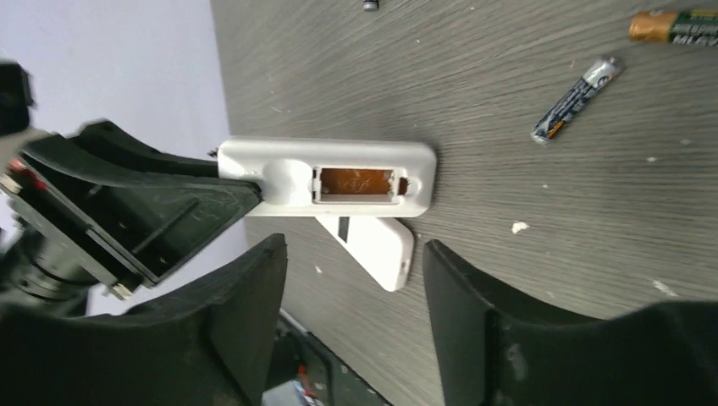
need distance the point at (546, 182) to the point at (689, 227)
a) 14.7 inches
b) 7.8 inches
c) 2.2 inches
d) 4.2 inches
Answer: c) 2.2 inches
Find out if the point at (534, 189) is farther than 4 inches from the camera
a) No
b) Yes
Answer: b) Yes
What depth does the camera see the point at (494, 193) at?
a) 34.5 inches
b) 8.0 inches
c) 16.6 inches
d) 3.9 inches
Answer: b) 8.0 inches
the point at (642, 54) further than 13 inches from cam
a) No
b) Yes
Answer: a) No
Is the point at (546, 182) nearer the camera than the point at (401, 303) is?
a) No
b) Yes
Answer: b) Yes
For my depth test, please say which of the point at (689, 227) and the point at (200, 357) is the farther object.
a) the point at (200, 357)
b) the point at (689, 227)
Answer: b) the point at (689, 227)
